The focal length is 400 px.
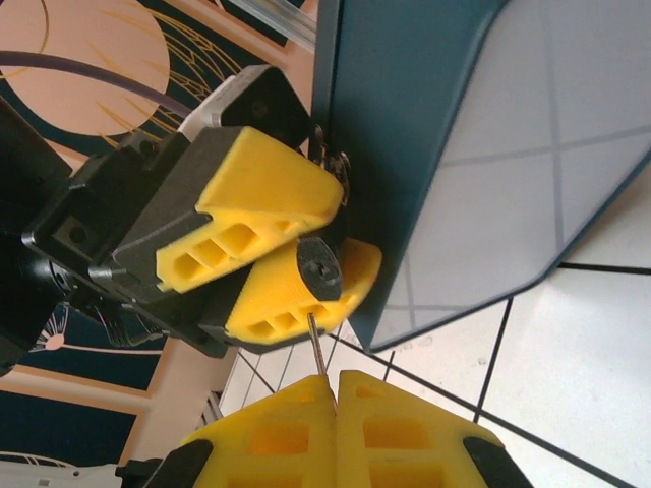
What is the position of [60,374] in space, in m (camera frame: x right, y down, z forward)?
(-0.432, 0.206, 0.649)

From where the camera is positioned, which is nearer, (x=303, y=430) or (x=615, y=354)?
(x=303, y=430)

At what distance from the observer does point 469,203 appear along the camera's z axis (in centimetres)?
13.6

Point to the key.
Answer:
(316,352)

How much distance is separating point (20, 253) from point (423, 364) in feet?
0.88

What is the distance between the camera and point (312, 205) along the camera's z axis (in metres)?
0.11

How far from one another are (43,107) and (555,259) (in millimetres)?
744

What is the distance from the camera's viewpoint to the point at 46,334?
2.098 ft

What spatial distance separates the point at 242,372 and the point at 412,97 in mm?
607

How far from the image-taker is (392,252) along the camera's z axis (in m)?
0.14

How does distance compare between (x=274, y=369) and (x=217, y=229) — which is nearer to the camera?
(x=217, y=229)

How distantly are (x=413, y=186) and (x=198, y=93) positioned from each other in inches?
28.01

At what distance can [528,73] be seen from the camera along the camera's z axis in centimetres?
10.3

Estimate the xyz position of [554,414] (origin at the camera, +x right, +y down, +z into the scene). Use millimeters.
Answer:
(123, 89, 212)

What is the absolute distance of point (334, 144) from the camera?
0.15 meters

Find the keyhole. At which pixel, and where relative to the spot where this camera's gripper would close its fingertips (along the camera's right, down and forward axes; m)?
(322, 270), offset (-0.003, -0.027, 0.035)

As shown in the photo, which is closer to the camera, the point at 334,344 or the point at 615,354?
the point at 615,354

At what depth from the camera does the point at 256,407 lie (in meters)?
0.07

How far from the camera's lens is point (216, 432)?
6.6 centimetres
